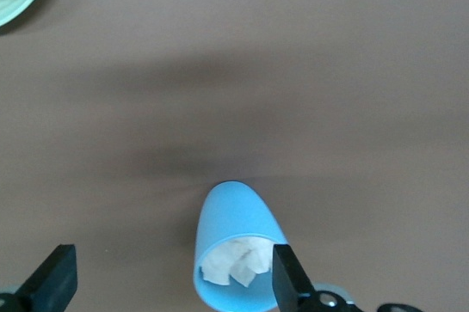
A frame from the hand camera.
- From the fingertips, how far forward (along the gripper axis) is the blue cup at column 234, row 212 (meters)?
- 0.109 m
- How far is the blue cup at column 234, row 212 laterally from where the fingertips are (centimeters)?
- Right: 4.2 cm
